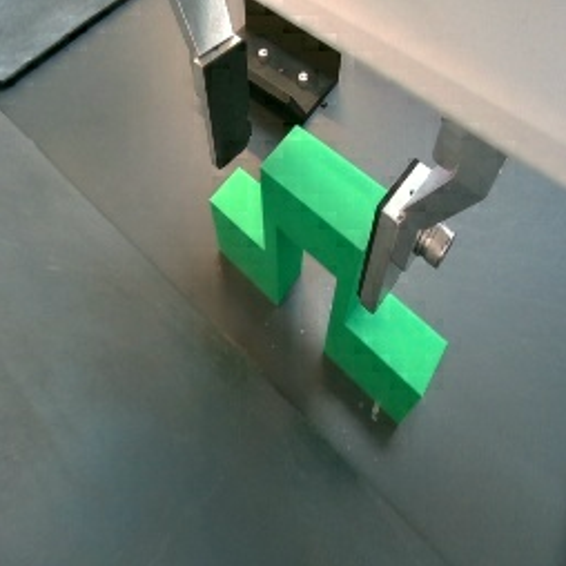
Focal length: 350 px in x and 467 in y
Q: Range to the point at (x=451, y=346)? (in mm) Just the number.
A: 244
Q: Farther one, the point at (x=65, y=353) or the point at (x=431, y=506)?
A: point at (x=431, y=506)
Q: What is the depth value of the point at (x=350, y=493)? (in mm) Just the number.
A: 184
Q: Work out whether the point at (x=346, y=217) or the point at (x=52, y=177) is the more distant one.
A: point at (x=52, y=177)
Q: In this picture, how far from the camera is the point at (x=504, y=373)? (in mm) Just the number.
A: 236
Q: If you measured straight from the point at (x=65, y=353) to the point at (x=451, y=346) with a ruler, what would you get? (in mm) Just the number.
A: 236
